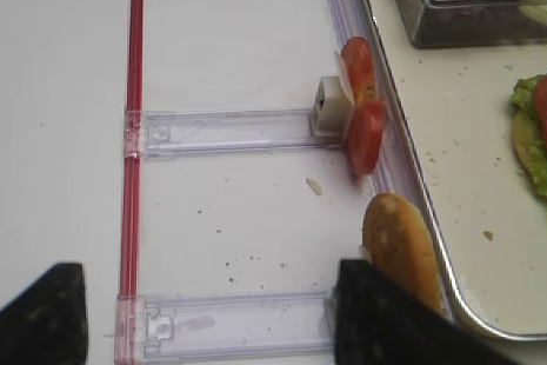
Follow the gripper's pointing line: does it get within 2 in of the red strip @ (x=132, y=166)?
nope
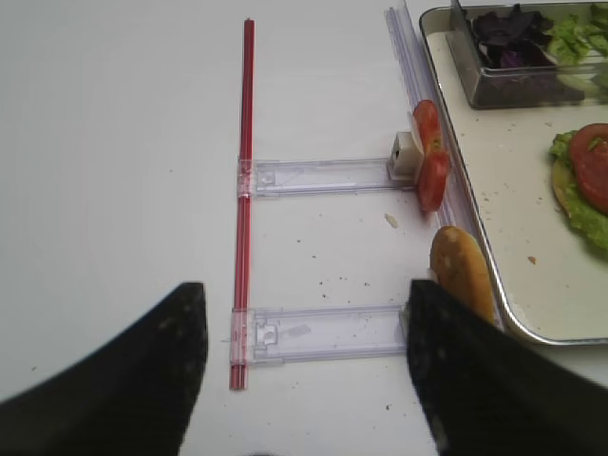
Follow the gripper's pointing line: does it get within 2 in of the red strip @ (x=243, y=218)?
nope
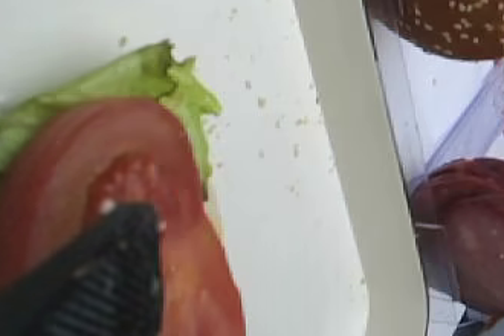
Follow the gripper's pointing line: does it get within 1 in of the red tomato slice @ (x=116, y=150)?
nope
